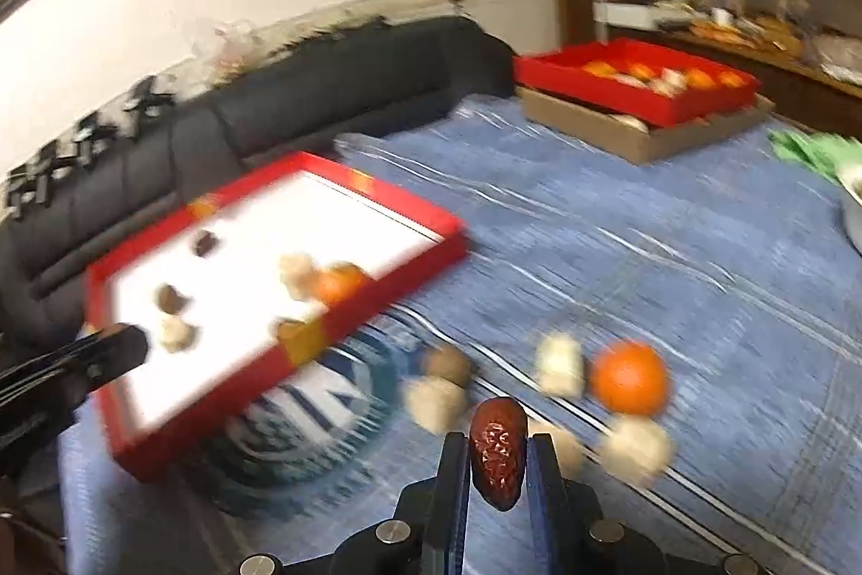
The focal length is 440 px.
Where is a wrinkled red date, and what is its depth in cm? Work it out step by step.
Location: (498, 433)
Edge pixels: (498, 397), (498, 509)
Span in the image = 509 - 397 = 112 px
Real span ≈ 3.2 cm
Depth = focal length · real span / span in the image = 440 · 3.2 / 112 = 12.6 cm
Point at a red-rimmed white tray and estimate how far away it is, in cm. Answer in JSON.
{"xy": [322, 209], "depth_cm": 36.6}
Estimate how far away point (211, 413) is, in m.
0.203
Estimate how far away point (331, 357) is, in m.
0.242
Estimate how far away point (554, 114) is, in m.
0.458
